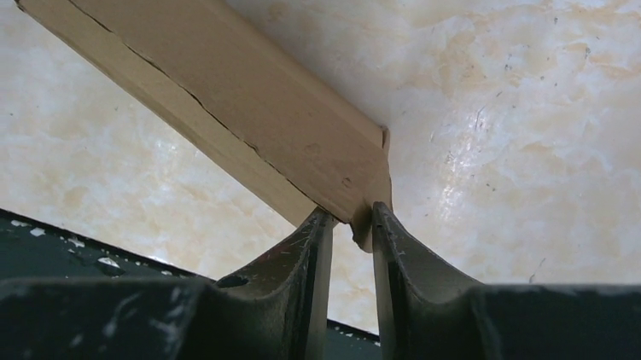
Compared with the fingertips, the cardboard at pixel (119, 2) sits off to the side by 94 millimeters left.
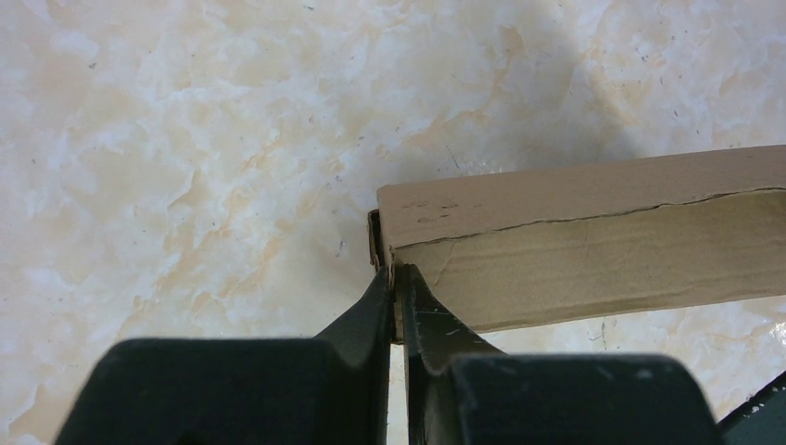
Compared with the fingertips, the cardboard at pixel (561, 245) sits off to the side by 68 millimeters right.
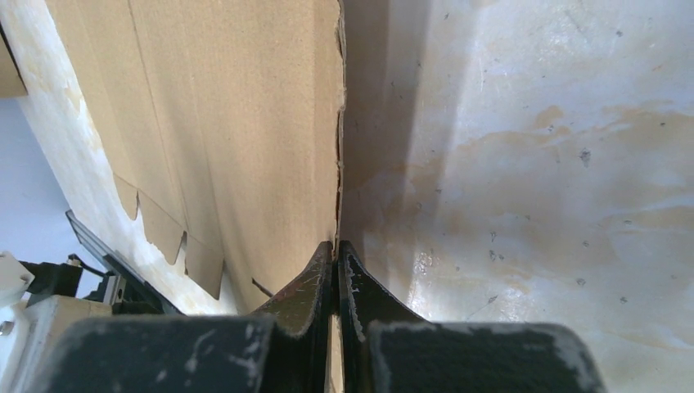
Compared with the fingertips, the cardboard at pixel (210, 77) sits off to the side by 64 millimeters left.
